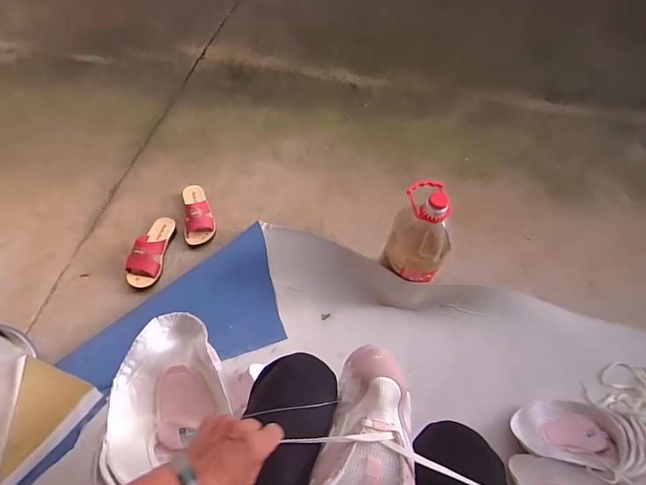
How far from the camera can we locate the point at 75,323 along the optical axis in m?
0.939

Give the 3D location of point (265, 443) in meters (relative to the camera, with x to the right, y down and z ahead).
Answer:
(-0.059, 0.206, 0.382)

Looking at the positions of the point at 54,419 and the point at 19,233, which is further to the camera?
the point at 19,233

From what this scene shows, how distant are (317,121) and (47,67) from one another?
1.228 metres

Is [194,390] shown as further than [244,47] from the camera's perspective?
No

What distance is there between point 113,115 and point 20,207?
22.61 inches

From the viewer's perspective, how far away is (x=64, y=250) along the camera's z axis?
3.468ft

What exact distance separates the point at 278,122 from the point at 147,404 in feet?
3.977

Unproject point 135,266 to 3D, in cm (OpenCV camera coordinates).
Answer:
(-50.4, 6.6, 100.3)

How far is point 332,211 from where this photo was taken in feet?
4.199

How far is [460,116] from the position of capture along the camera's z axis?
1593mm

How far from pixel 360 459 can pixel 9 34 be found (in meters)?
2.342

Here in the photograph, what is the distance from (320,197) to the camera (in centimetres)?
129.6

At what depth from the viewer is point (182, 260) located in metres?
1.071

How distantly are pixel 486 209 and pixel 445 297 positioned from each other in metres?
0.453

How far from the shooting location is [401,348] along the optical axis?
100.1 centimetres

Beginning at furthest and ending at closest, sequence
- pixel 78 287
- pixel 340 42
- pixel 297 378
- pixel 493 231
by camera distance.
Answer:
pixel 340 42
pixel 493 231
pixel 78 287
pixel 297 378

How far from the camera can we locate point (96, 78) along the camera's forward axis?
1.622m

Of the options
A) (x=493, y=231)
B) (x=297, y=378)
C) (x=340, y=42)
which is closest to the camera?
(x=297, y=378)

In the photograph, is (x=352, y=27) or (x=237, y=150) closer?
(x=237, y=150)

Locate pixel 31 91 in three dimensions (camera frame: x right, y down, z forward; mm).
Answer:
(-1212, -629, 1550)

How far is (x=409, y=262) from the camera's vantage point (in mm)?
901

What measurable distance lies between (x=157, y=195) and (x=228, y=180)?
232mm
